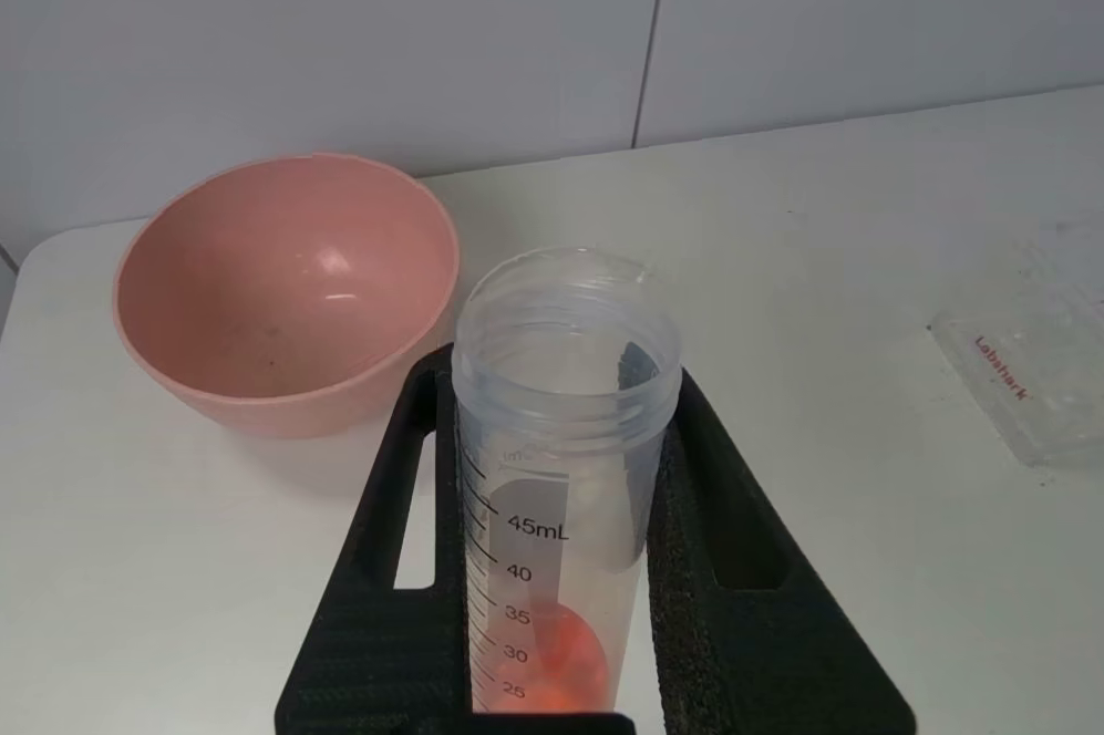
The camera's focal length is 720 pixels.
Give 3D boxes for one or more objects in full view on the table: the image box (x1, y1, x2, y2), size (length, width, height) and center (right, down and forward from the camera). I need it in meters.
- pink bowl: [113, 154, 458, 437], [0.153, 0.144, 0.081], [-0.115, -0.024, 0.336] m

